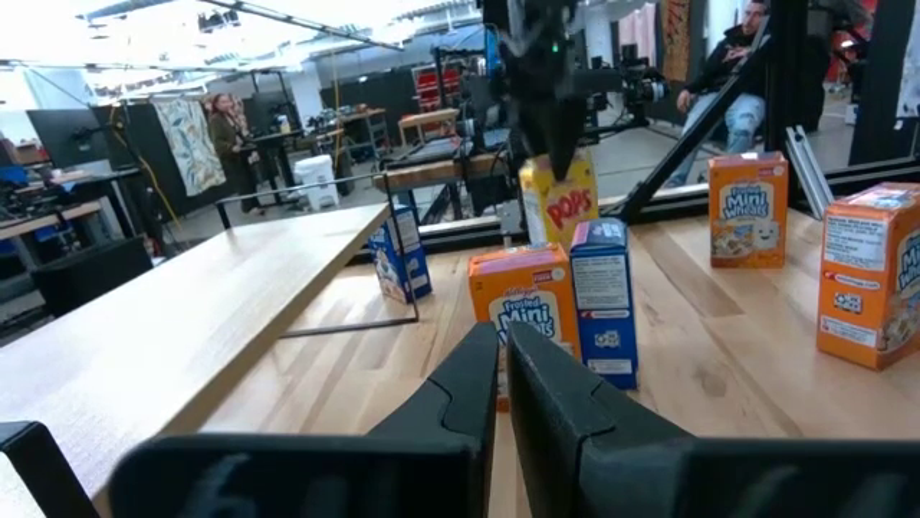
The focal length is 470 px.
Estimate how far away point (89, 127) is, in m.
3.555
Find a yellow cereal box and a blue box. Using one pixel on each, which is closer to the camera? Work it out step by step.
Yellow cereal box: at (561, 202), depth: about 51.5 cm
Blue box: at (601, 281), depth: about 34.1 cm
Compare the depths: 34.1 < 51.5
Closer to the camera: blue box
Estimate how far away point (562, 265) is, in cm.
33.2
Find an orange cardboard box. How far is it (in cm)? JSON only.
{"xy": [522, 292], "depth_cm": 34.0}
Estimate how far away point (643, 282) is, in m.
0.546
